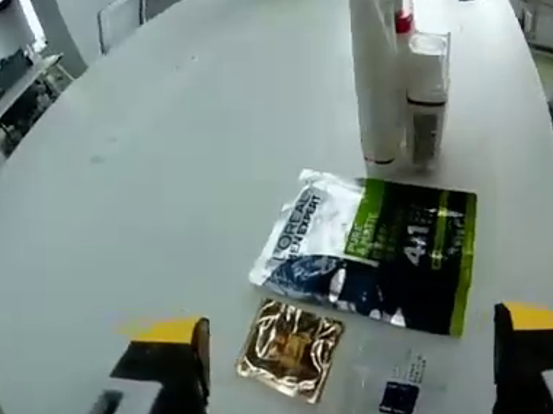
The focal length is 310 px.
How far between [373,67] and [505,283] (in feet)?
0.581

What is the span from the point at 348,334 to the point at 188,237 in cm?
16.9

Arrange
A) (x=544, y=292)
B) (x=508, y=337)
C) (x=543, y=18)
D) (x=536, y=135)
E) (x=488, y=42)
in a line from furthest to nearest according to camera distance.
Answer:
1. (x=543, y=18)
2. (x=488, y=42)
3. (x=536, y=135)
4. (x=544, y=292)
5. (x=508, y=337)

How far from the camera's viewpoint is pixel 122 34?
1009mm

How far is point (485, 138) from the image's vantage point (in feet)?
0.800

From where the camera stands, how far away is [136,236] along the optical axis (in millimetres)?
307

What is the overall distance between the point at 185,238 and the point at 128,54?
2.351ft

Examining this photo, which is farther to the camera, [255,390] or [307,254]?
[307,254]

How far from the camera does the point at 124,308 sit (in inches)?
10.25

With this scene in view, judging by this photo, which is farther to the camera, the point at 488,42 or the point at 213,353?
the point at 488,42

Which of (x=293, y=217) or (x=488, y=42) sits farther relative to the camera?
(x=488, y=42)

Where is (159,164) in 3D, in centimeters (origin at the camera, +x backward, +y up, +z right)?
(-36.4, 4.8, -14.9)

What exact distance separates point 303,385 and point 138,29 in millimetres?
1168

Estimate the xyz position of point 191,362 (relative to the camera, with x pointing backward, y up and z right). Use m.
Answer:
(-0.083, -0.047, -0.028)

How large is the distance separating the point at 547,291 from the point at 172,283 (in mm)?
305

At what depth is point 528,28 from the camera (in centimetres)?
127.8

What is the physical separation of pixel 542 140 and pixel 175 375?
346 millimetres

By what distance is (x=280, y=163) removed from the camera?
0.993 feet

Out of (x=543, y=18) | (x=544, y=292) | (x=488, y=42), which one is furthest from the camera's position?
(x=543, y=18)

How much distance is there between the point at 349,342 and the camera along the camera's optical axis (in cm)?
19.1

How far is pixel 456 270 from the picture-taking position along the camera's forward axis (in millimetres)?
190

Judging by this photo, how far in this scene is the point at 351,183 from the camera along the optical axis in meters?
0.260

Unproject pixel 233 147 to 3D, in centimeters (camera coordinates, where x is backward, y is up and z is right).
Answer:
(-33.8, 6.5, -4.9)
